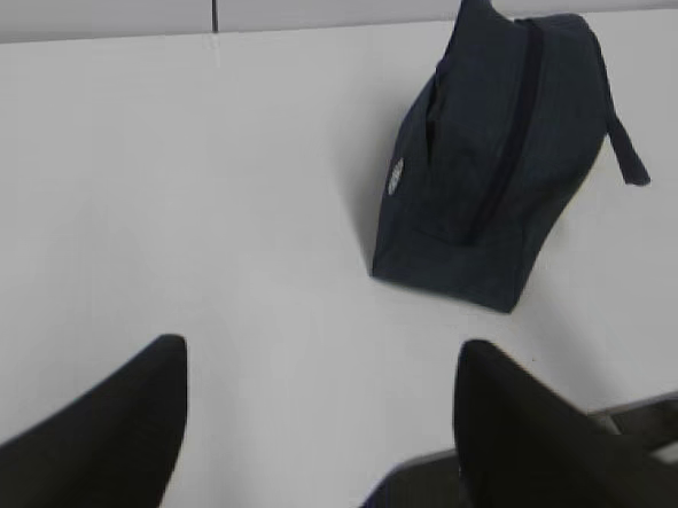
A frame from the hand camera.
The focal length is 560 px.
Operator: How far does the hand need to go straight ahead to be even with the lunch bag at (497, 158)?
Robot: 236 mm
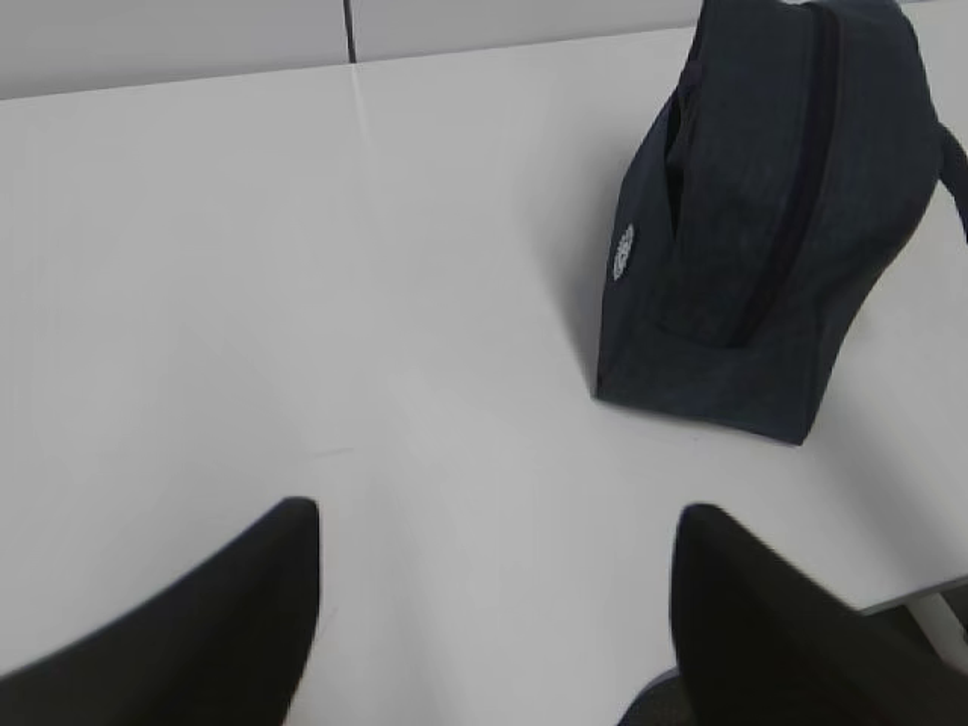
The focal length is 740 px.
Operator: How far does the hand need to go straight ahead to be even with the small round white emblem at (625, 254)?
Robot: 297 mm
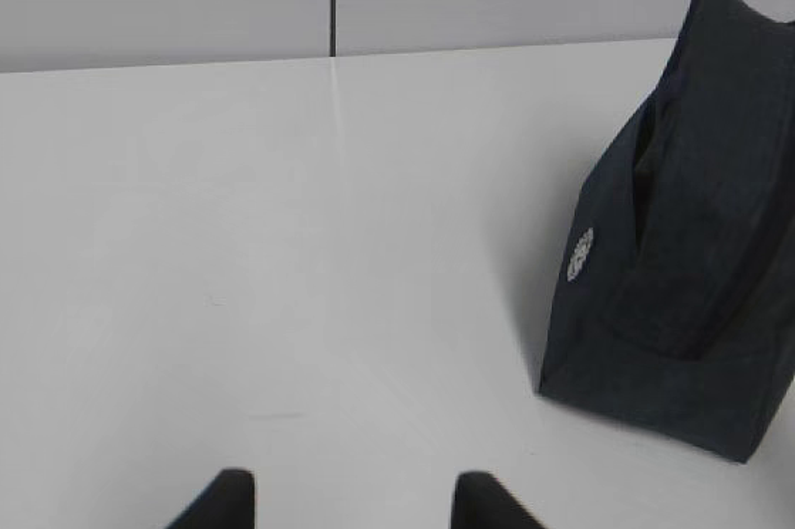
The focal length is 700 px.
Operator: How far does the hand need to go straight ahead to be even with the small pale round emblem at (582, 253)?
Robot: 284 mm
